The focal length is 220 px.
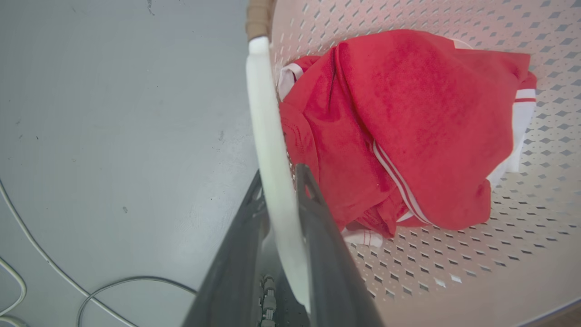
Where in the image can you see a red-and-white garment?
(399,113)

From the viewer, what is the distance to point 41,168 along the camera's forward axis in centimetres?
43.0

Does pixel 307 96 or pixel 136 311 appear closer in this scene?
pixel 307 96

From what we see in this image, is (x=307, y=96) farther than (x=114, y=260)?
No

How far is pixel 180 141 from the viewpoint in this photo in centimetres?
43.7

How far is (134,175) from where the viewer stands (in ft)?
1.424

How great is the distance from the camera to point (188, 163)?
43.9 centimetres

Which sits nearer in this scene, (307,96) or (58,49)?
(307,96)

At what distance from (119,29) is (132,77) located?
10.2 cm

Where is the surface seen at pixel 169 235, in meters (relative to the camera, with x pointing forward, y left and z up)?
(0.443, 0.241, -0.161)

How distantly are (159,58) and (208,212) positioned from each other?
1.061ft

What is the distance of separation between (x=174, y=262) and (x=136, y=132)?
272 millimetres

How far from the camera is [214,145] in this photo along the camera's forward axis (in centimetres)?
44.3

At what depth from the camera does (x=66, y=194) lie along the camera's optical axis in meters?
0.429

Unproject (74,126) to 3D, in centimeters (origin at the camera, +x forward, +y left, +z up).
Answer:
(43.6, 43.5, 6.0)

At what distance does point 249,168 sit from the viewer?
1.457ft

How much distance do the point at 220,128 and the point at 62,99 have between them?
33.5 centimetres

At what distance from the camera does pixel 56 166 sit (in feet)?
1.417
